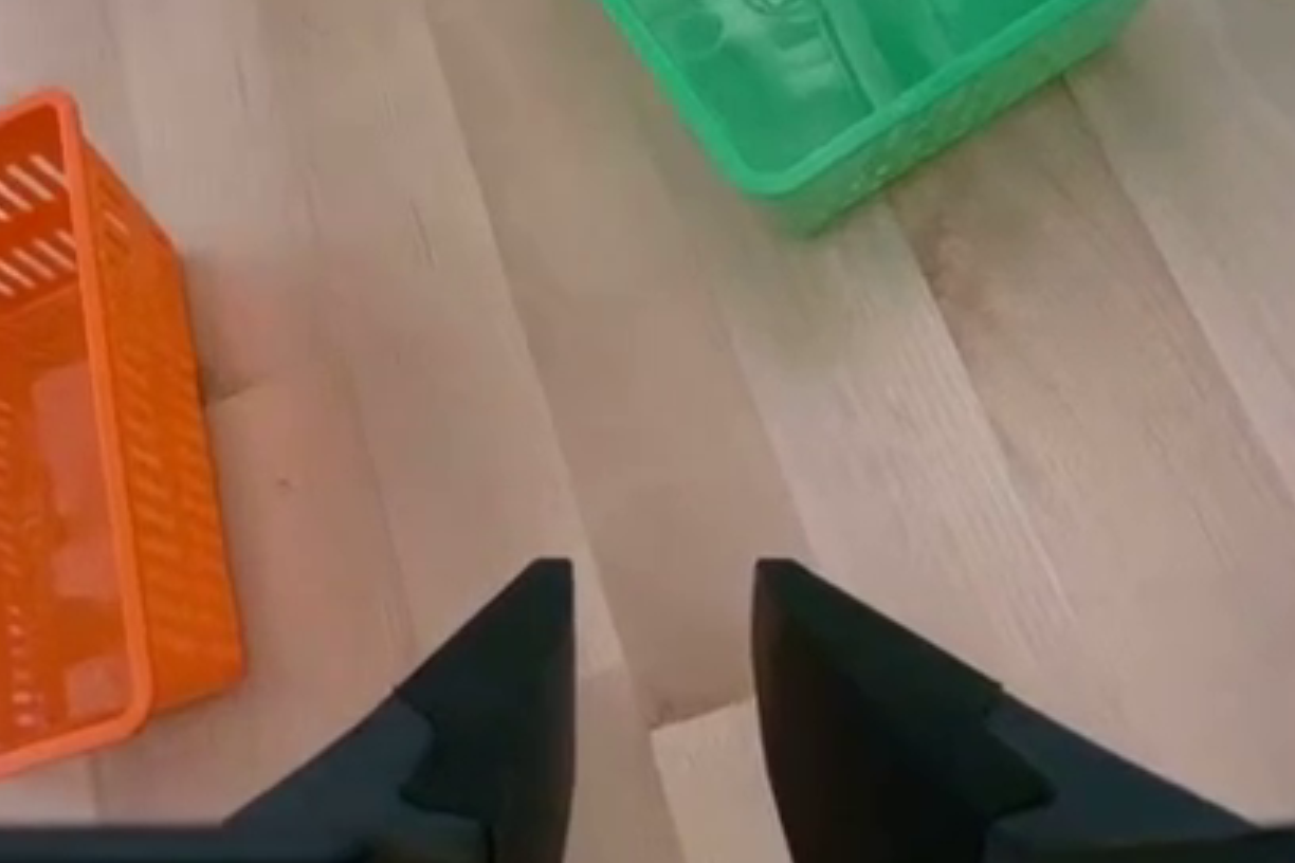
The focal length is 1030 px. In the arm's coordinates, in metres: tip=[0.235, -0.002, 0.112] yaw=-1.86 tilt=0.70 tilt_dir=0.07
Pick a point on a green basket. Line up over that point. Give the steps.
Green basket: pixel (849, 7)
Where the gripper would land: (787, 687)
Gap right in the image ≈ 0.024 m
Gap up in the image ≈ 0.164 m
Image right, in the arm's axes = (cos(yaw), sin(yaw)) = (cos(-1.86), sin(-1.86)) = (-0.285, -0.958)
Image up, in the arm's axes = (-sin(yaw), cos(yaw)) = (0.958, -0.285)
Move = gap right * image right + gap up * image up = 0.024 * (-0.285, -0.958) + 0.164 * (0.958, -0.285) = (0.150, -0.070) m
Target = tip + move = (0.235, -0.002) + (0.150, -0.070) = (0.385, -0.072) m
Length of the move = sqrt(0.150^2 + (-0.070)^2) = 0.166 m
Lined up before the move (within 0.02 m)? 0.166 >= 0.02, so no
